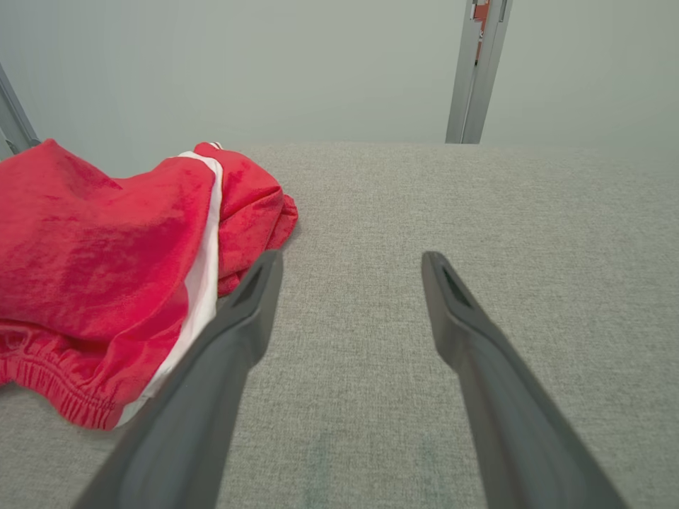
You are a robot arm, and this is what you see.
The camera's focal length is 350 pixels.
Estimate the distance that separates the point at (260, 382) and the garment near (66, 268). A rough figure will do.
11 centimeters.

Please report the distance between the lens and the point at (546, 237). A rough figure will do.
26 centimeters.

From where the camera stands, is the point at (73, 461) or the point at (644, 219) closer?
The point at (73, 461).

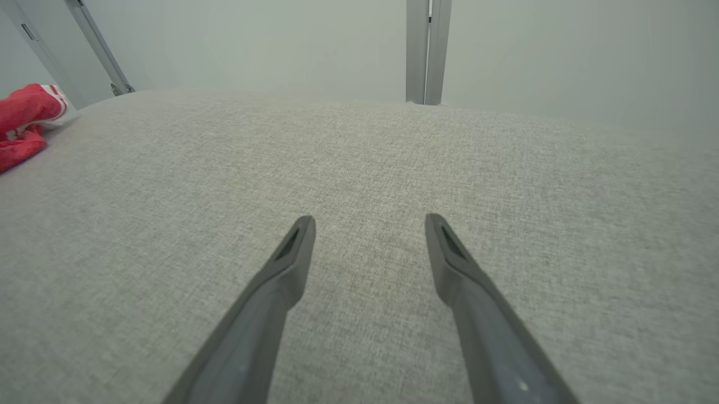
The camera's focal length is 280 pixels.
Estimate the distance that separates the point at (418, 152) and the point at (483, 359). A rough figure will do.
14 centimeters.

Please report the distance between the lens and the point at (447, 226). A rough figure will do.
10 centimeters.

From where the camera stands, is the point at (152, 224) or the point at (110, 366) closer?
The point at (110, 366).

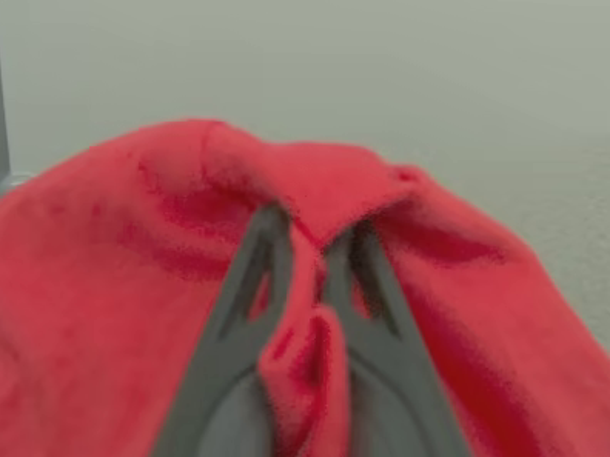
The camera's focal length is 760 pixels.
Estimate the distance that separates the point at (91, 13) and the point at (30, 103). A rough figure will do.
9 centimeters.

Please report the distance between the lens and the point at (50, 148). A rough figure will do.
62 centimeters.

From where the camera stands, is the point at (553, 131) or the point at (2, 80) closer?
The point at (2, 80).

